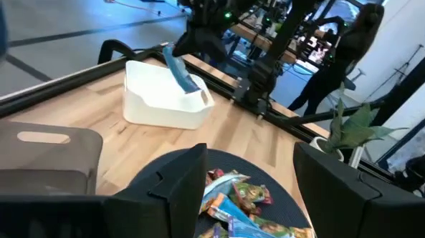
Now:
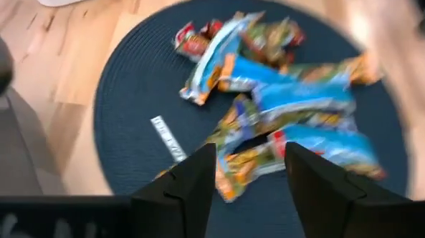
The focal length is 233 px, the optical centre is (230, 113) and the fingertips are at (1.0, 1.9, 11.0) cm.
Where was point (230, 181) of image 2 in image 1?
out of view
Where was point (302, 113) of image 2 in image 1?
out of view
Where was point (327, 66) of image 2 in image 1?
[280, 227]
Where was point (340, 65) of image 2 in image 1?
[289, 230]
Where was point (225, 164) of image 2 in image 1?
out of view
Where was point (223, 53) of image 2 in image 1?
[218, 191]
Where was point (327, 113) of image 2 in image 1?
out of view
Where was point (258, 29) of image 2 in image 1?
[243, 185]
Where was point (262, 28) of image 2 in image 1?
[246, 186]
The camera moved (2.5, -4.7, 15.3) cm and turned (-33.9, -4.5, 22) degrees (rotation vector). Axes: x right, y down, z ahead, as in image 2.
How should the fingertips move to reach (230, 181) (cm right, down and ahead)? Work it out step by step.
Match in image 1: out of view, so can't triangulate
Estimated depth ≈ 20.6 cm
Right of the camera = (x − centre x) × depth ÷ focal length = (230 − 230) × 20.6 ÷ 233 = 0.0 cm
Down from the camera = (y − centre y) × depth ÷ focal length = (181 − 113) × 20.6 ÷ 233 = 6.0 cm
From the fingertips = (right, down, depth) − fingertips = (0.0, 6.0, 20.6) − (1.0, 1.9, 11.0) = (-1.0, 4.1, 9.6) cm
Between the fingers? no
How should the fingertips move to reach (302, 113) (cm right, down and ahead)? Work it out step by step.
Match in image 1: out of view, so can't triangulate
Estimated depth ≈ 24.2 cm
Right of the camera = (x − centre x) × depth ÷ focal length = (302 − 230) × 24.2 ÷ 233 = 7.5 cm
Down from the camera = (y − centre y) × depth ÷ focal length = (113 − 113) × 24.2 ÷ 233 = 0.0 cm
From the fingertips = (right, down, depth) − fingertips = (7.5, 0.0, 24.2) − (1.0, 1.9, 11.0) = (6.5, -1.9, 13.2) cm
Between the fingers? no
